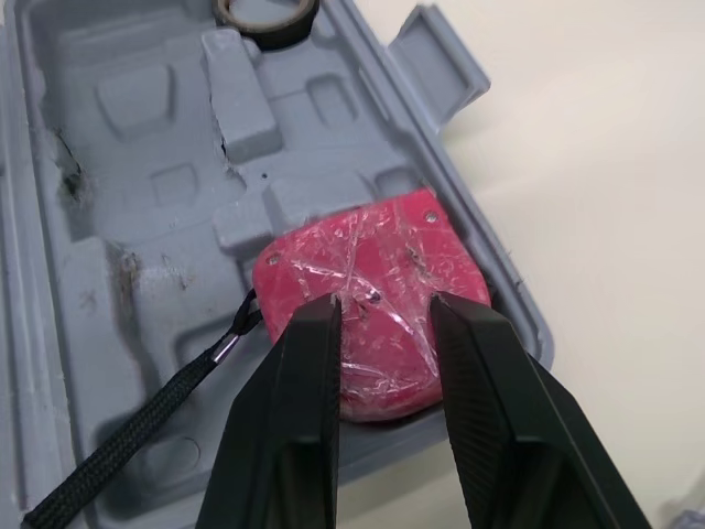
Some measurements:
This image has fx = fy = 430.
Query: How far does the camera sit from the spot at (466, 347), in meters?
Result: 0.074 m.
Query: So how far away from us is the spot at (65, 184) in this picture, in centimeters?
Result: 13.1 cm.
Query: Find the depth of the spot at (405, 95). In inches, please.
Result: 5.7 in.
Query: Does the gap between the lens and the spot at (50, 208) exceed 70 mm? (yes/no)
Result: Yes.
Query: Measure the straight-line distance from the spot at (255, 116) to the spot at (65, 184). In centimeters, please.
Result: 6.2 cm.
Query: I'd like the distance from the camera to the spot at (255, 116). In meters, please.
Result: 0.143 m.
